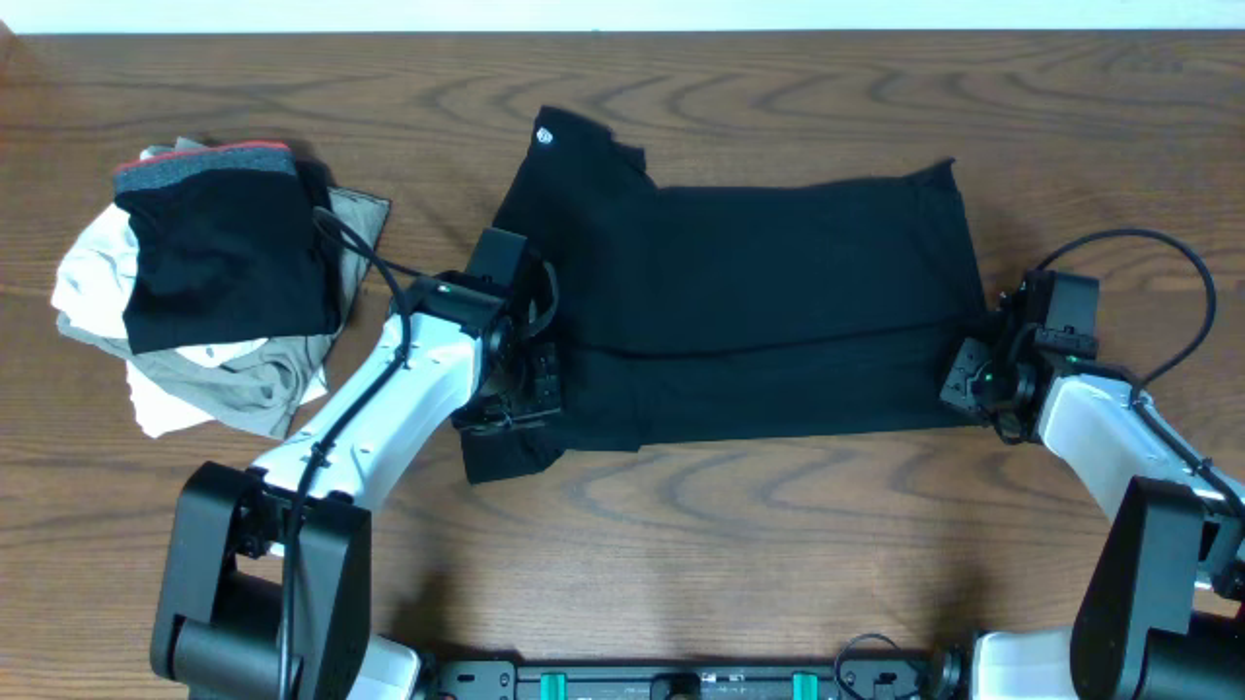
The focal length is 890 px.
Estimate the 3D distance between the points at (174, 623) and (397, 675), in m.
0.240
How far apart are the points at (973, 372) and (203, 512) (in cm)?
66.9
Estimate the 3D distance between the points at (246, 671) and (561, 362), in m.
0.396
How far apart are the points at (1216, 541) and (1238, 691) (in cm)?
7.7
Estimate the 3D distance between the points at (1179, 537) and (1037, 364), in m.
0.242
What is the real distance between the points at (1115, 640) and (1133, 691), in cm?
2.4
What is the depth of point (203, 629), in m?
0.448
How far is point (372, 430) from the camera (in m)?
0.498
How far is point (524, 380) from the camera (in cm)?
74.6
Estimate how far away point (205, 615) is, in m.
0.442
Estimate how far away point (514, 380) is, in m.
0.728
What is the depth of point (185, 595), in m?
0.442
